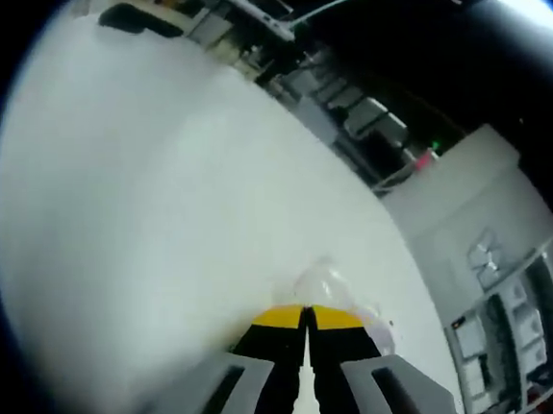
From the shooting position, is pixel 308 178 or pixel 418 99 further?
pixel 418 99

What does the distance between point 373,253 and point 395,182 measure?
7.817 feet

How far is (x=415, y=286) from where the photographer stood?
0.451 meters

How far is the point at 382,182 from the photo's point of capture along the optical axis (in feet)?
7.562

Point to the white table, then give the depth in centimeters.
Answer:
[155,195], 9.7 centimeters

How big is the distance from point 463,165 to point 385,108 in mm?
2214

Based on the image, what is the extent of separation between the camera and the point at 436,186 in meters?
1.863

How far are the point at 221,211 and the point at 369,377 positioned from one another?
11.8 cm

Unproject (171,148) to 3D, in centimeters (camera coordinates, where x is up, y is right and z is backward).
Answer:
(4.0, -7.4, -12.4)

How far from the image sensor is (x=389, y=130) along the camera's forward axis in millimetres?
3172

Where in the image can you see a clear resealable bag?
(339, 288)

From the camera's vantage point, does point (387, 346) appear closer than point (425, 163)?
Yes

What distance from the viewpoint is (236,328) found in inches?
3.38

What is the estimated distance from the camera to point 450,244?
5.593 feet

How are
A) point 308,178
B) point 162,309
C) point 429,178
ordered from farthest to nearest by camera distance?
point 429,178
point 308,178
point 162,309

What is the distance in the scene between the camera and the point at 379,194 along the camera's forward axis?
2414 mm

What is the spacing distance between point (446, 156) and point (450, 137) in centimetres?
95.3

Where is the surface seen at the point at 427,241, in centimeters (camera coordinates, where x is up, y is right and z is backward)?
(-41.5, 179.4, -193.0)

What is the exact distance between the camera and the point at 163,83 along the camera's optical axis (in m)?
0.155
